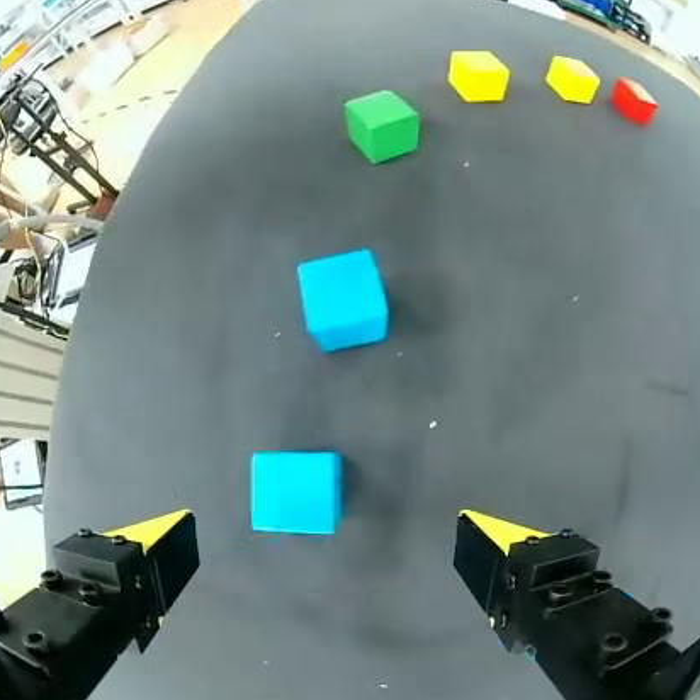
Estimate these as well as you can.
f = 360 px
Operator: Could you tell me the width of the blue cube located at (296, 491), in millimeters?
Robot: 33 mm
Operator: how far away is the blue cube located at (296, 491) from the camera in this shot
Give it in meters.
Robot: 0.122 m
